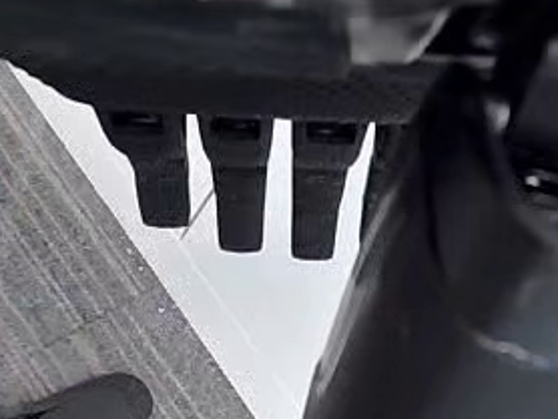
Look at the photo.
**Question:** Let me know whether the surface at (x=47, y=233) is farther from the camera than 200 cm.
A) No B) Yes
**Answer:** A

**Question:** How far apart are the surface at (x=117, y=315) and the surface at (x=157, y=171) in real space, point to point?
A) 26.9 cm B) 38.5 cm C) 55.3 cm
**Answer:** C

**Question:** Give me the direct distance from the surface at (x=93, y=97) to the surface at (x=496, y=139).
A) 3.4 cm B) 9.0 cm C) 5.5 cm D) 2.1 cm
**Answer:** C

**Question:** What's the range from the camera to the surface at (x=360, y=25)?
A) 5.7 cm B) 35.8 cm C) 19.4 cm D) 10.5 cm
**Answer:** A

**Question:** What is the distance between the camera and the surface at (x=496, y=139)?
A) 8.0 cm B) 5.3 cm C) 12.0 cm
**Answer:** B

